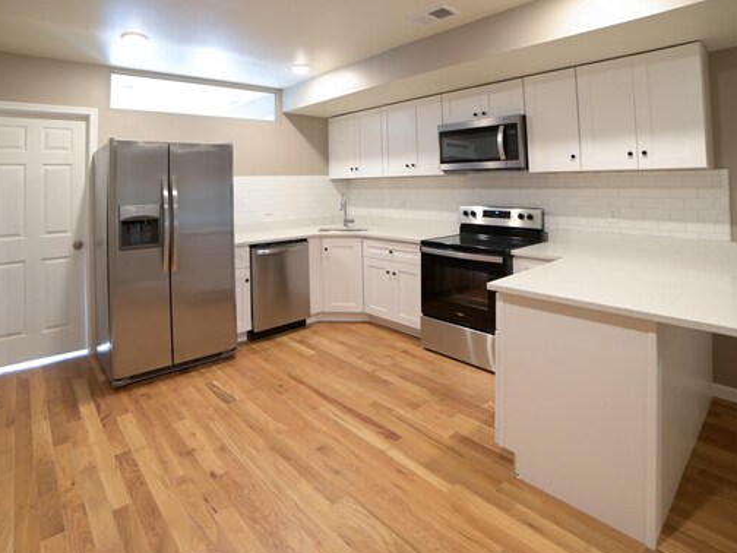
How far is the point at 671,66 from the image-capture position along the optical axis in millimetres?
2675

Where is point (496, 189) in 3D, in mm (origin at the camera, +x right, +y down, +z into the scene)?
(1092, -753, 3905)

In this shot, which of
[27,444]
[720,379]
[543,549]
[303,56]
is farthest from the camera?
[303,56]

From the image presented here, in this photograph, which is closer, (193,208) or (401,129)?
(193,208)

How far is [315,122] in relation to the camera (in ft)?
16.6

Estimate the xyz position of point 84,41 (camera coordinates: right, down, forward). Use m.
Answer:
(-2.04, -1.68, 3.05)

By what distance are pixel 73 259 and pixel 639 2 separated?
4.28 m

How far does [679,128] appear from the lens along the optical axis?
2.67 meters

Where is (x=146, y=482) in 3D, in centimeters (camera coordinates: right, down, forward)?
(-105, 97, 209)

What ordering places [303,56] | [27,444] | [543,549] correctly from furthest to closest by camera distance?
[303,56] → [27,444] → [543,549]

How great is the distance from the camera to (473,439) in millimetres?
2465

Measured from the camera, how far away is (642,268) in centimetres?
238

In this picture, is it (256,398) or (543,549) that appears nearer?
(543,549)

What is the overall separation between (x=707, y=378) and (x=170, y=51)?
4.24 metres

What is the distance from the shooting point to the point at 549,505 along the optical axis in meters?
1.98

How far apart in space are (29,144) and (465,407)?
3812 millimetres

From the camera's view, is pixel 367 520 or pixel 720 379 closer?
pixel 367 520

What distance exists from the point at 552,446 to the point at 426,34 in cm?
276

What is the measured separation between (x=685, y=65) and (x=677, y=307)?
1.80 metres

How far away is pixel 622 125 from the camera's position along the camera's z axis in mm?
2880

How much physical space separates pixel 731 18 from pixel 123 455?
380 cm

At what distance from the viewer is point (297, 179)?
4.94 metres

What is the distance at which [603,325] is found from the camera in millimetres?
1774
